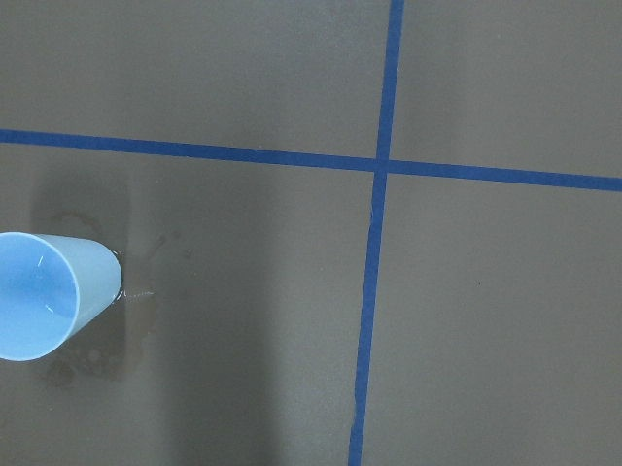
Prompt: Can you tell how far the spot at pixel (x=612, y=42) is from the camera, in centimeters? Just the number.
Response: 33.0

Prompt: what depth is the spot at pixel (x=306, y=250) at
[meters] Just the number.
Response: 0.343

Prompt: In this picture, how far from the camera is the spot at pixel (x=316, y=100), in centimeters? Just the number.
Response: 33.6

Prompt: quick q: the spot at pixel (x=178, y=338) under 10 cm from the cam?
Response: no

